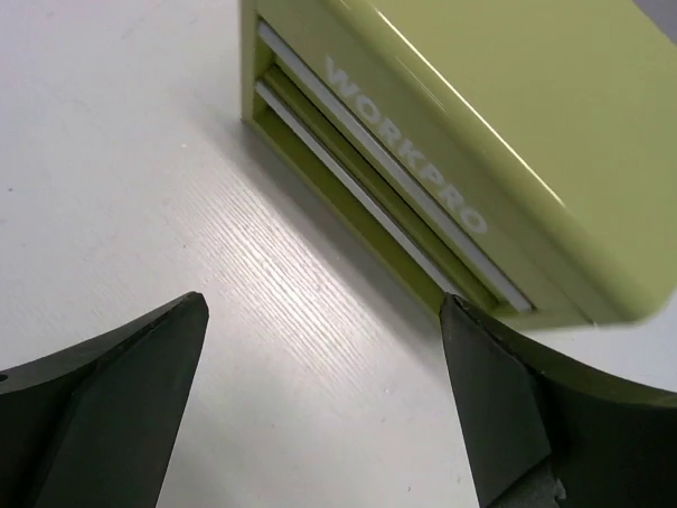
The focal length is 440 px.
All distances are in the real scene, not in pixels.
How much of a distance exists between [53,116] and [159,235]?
136 mm

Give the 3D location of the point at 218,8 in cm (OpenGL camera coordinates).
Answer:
(-11.6, 23.7, -42.1)

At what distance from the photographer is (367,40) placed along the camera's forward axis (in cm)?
20.9

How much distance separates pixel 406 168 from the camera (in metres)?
0.26

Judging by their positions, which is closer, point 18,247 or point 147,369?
point 147,369

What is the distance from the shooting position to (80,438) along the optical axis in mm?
79

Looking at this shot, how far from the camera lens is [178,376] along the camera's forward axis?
127mm

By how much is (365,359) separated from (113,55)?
1.144 feet

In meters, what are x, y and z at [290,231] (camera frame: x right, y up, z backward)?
(-0.042, 0.020, -0.385)

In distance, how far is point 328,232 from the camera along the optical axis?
392 millimetres

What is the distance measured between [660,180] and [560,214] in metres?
0.06

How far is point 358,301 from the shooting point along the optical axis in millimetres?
383

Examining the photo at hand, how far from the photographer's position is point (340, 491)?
0.34m

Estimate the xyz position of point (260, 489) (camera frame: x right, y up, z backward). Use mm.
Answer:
(-60, -181, -334)

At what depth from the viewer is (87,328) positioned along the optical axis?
13.21 inches

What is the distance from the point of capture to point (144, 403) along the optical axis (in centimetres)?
10.5

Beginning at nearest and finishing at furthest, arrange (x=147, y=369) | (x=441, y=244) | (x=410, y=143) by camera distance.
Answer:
(x=147, y=369), (x=410, y=143), (x=441, y=244)

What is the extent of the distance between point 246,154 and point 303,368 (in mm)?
193

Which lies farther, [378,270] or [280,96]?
[378,270]

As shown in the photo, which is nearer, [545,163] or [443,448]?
[545,163]

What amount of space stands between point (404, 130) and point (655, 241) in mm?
133

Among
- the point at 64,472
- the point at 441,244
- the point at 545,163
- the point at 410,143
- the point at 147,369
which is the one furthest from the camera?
the point at 441,244

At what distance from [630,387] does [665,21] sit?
464 millimetres
